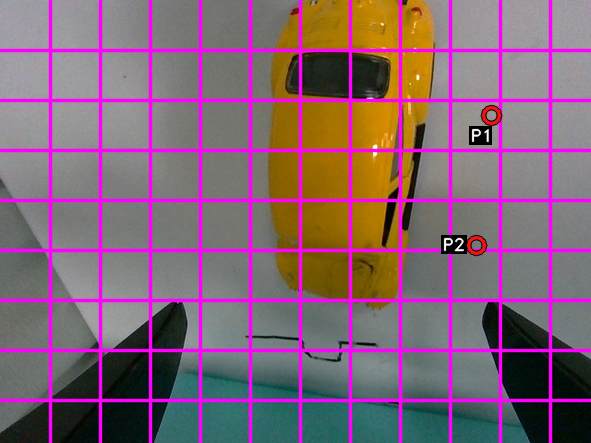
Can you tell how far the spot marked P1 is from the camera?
118mm.
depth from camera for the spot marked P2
139mm.
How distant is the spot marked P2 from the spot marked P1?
48mm.
